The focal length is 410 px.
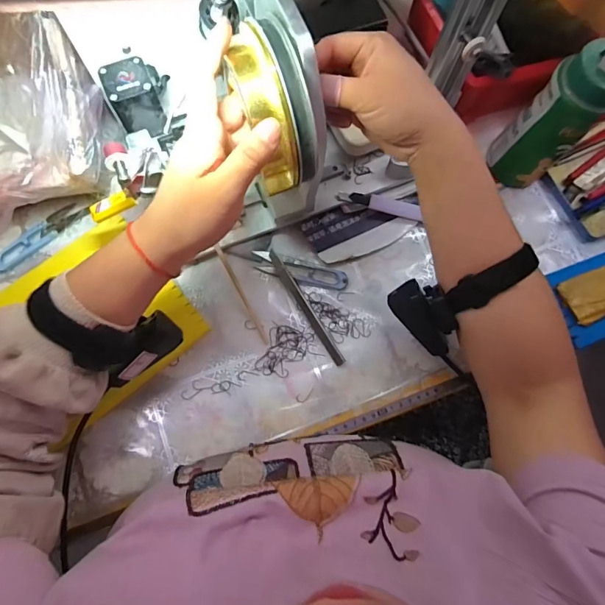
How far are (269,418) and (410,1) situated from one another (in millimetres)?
461

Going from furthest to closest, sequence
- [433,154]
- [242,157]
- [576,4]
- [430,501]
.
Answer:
1. [576,4]
2. [433,154]
3. [430,501]
4. [242,157]

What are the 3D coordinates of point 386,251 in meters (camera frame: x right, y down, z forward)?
(0.091, -0.056, 0.449)

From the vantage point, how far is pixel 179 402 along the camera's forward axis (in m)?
0.402

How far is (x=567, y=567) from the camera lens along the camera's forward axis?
0.213 m

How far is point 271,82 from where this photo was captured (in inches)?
11.05

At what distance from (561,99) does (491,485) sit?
1.075 ft

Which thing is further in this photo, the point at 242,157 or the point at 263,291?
the point at 263,291

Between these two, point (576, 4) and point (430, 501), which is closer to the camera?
point (430, 501)

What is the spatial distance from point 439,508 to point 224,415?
0.210m

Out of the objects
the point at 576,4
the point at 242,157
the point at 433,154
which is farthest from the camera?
the point at 576,4

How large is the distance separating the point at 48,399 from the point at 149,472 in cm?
14.5

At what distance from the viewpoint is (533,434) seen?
29.6 centimetres

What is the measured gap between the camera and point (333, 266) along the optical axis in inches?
17.34

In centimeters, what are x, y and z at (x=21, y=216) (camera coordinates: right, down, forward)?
(-30.3, -9.2, 44.6)

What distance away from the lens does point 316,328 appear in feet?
1.390

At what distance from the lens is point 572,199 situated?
466 millimetres

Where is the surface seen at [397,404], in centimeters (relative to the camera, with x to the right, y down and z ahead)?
(9.5, 10.1, 41.1)

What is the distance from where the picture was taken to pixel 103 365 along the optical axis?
1.008 feet

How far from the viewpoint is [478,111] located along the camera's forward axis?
18.98 inches

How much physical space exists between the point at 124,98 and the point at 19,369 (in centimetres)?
24.6

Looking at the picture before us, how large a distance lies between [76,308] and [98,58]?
0.804 feet

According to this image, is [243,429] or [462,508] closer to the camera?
[462,508]
